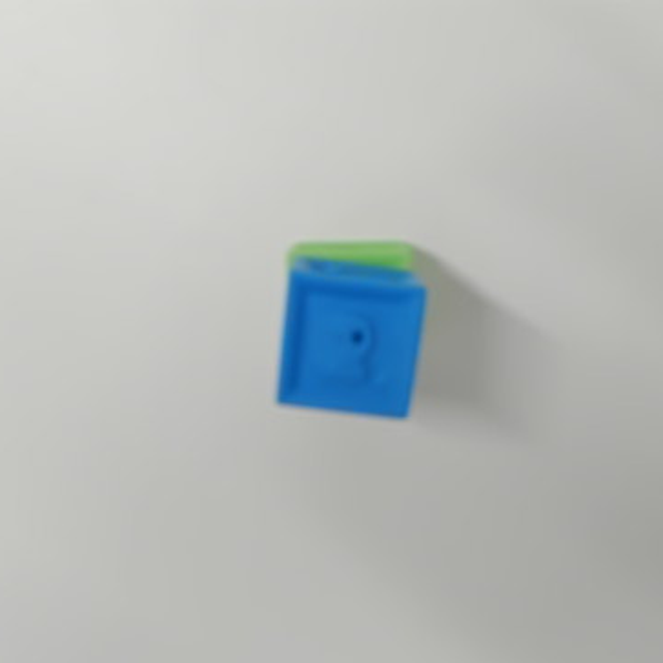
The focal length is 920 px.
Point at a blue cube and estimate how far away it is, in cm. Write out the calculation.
Pixel: (356, 314)
Endpoints: (342, 411), (360, 266)
Size in the image = √((360 − 342)² + (411 − 266)²) = 146 px
Physical size ≈ 5.8 cm
Distance from the camera = focal length × physical size ÷ size in the image = 920 × 5.8 ÷ 146 = 36.5 cm
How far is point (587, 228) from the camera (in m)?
0.447
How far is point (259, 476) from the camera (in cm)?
47.9
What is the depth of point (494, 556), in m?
0.491
